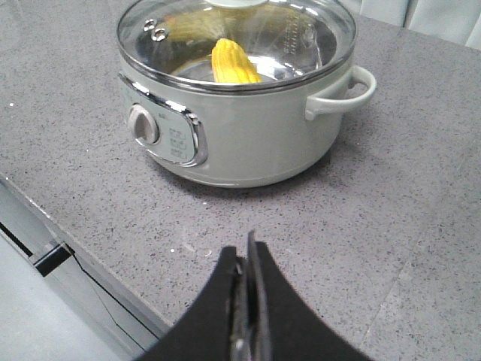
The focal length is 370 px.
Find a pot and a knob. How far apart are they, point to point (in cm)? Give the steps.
Pot: pixel (221, 134), depth: about 32.4 cm
Knob: pixel (143, 125), depth: about 34.7 cm
Difference across the image: about 7.5 cm
Depth difference = 34.7 - 32.4 = 2.3 cm
Straight-line distance = sqrt(difference across the image^2 + depth difference^2) = sqrt(7.5^2 + 2.3^2) = 7.8 cm
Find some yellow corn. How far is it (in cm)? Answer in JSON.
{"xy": [233, 67], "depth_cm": 40.8}
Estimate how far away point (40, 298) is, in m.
1.09
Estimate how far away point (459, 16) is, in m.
0.61
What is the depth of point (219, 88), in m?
0.30
